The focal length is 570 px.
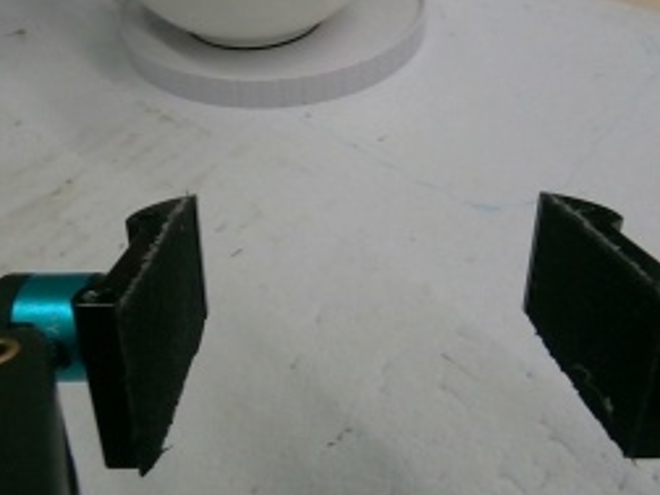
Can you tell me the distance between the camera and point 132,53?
0.292 meters

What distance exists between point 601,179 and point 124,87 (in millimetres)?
225

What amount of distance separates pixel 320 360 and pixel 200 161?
0.112m

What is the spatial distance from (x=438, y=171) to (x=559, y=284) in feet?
0.474

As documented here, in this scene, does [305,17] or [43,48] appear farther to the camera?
[43,48]

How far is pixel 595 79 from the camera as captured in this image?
283 mm

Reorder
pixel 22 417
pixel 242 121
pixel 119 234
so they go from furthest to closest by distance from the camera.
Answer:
1. pixel 242 121
2. pixel 119 234
3. pixel 22 417

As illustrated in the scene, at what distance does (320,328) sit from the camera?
0.187 metres

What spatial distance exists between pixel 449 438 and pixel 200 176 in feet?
0.474

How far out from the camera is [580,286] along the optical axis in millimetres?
93

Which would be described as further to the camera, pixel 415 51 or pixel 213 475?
pixel 415 51

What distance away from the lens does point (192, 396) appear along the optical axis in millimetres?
171

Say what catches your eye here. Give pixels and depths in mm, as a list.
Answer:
- saucer (292,64): 273 mm

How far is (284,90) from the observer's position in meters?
0.267

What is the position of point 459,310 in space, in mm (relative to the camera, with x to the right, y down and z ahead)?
(43, 21, 191)

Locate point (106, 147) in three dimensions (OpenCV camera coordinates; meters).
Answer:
(-0.100, -0.044, 0.253)

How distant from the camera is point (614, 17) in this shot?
0.325 metres

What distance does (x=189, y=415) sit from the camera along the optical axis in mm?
167
